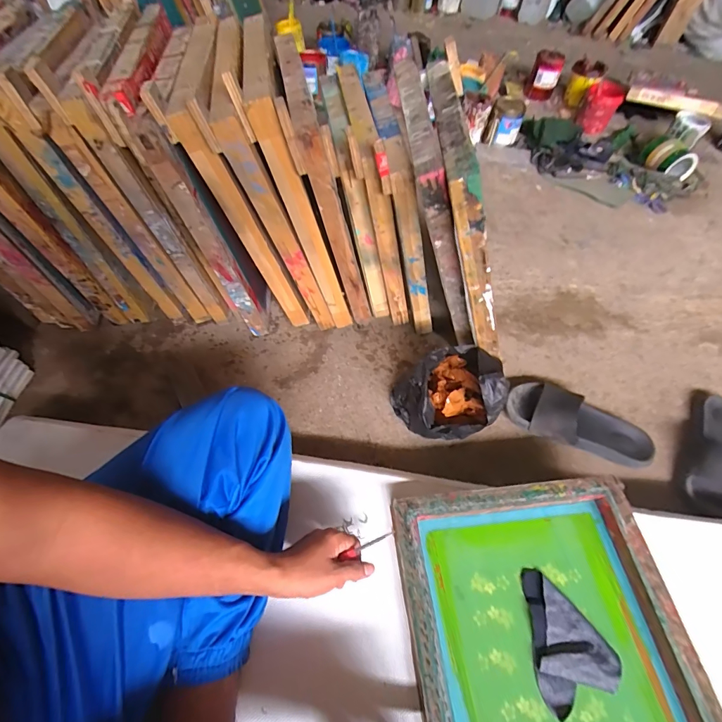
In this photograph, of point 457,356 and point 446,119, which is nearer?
point 446,119

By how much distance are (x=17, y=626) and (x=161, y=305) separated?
0.591 metres

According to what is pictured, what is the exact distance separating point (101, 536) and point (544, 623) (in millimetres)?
554

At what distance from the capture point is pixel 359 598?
1.828 feet

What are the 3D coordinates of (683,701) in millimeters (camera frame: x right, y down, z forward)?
(402, 424, 498)

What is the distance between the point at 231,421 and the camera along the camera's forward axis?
52.9 centimetres

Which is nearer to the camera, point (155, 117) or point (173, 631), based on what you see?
point (173, 631)

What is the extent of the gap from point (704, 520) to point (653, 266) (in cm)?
70.6

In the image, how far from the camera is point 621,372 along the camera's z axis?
2.855 feet

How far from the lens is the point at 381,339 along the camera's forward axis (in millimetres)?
892

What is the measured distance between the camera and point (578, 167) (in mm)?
1249

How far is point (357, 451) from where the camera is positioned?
0.753 meters

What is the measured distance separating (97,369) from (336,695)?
71.3cm

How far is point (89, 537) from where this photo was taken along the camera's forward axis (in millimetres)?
358

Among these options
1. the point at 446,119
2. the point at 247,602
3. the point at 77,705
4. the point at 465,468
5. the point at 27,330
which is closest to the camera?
the point at 77,705

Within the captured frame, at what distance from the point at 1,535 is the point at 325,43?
1.615 metres

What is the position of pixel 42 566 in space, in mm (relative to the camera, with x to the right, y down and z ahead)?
(-269, 173, 337)

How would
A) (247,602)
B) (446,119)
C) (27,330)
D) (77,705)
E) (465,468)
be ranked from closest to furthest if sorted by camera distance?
(77,705), (247,602), (446,119), (465,468), (27,330)

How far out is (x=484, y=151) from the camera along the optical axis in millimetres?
1324

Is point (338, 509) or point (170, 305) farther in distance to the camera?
point (170, 305)

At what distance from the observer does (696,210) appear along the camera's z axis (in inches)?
47.51

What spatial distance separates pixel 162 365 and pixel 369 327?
0.445 metres

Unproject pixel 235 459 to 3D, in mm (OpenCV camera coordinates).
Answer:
(-159, 125, 506)
